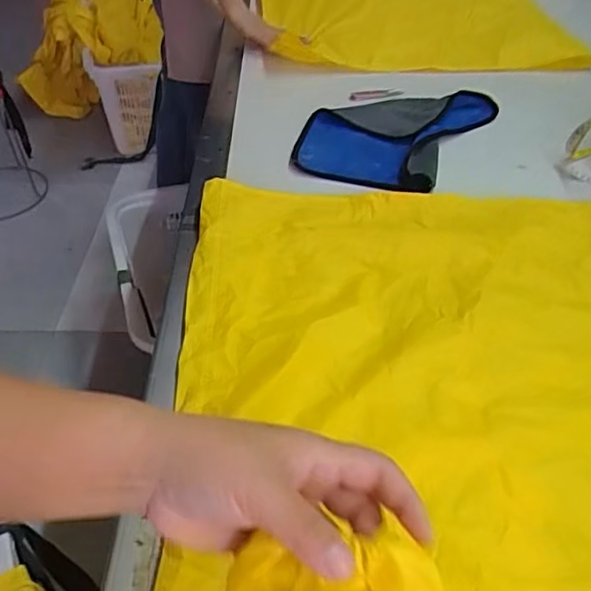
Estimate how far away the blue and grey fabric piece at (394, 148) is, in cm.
97.8
